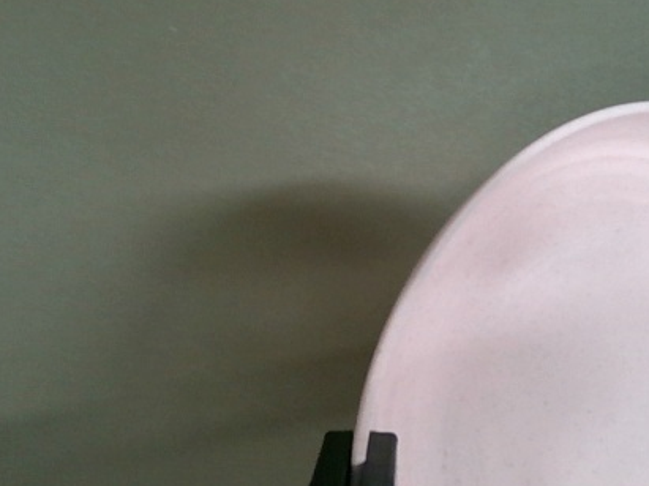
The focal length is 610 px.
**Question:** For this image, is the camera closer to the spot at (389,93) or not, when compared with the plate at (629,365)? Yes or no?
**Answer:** No

